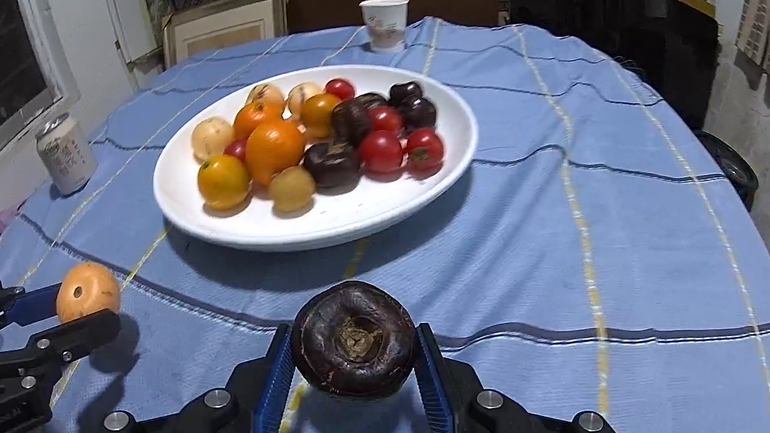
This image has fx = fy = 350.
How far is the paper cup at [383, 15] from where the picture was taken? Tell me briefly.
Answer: 43.7 cm from the camera.
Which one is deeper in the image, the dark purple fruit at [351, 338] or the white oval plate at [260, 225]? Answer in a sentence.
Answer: I'd go with the white oval plate.
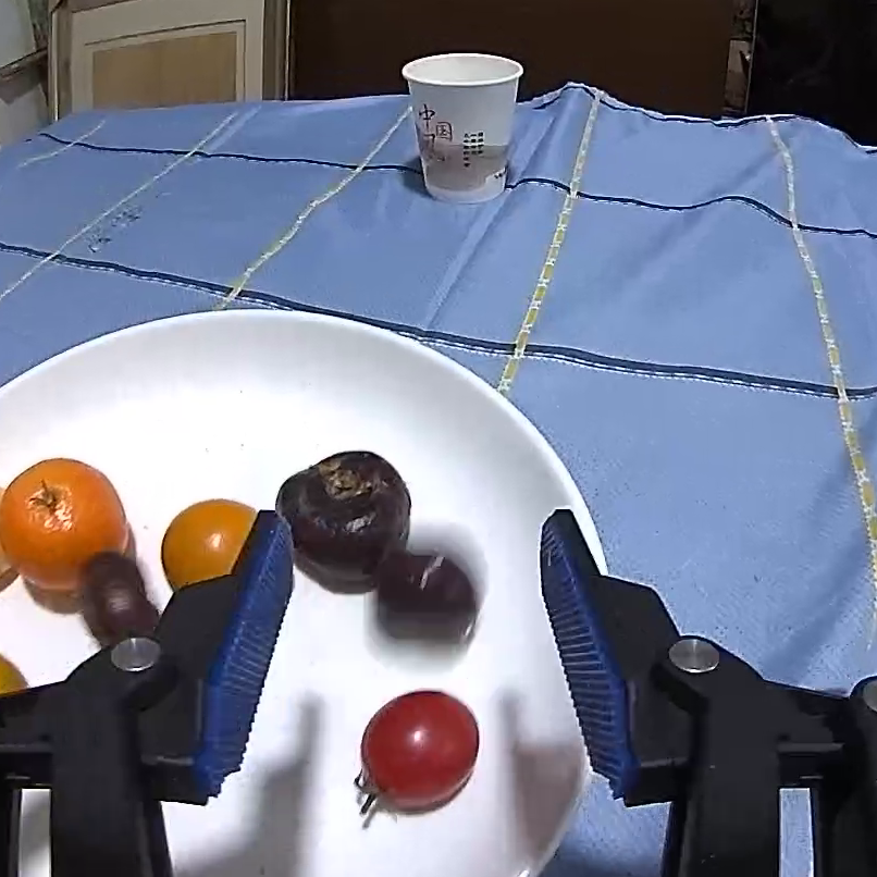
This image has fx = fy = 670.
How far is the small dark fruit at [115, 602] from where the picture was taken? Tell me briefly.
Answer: 15.9 cm from the camera.
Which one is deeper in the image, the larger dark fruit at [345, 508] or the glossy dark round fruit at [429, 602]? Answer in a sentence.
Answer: I'd go with the larger dark fruit.
